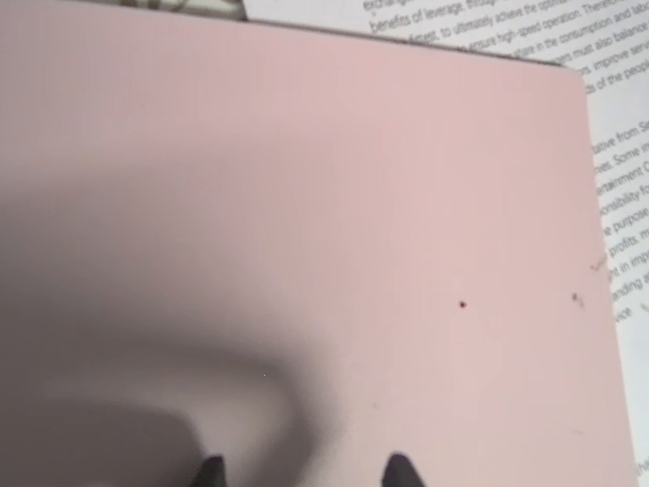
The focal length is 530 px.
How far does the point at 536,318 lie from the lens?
139 millimetres

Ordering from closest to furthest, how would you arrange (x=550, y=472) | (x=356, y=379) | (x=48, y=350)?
(x=48, y=350) → (x=356, y=379) → (x=550, y=472)

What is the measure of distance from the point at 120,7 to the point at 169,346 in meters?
0.06

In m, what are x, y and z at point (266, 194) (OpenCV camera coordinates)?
(-0.012, -0.010, 0.109)

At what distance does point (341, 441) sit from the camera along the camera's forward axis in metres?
0.11

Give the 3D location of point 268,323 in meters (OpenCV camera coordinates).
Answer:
(-0.011, 0.014, 0.107)

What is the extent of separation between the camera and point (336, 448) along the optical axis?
11.2 centimetres

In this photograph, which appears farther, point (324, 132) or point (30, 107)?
point (324, 132)

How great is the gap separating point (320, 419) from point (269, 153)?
52mm

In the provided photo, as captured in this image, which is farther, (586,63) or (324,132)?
(586,63)

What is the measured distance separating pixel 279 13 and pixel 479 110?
58mm

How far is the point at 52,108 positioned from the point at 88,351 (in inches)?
1.60

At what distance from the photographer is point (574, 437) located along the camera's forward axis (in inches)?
5.56

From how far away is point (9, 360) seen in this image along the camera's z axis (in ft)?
0.28

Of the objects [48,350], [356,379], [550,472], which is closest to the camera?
[48,350]

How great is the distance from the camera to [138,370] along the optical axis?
9.5 centimetres

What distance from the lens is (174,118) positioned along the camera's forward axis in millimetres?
101

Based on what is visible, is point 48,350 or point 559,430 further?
point 559,430

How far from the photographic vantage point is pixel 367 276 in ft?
0.39

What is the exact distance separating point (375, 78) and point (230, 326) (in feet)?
0.21

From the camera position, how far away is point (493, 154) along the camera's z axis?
138 mm

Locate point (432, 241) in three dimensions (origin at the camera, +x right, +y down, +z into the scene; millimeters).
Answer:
(25, -1, 126)
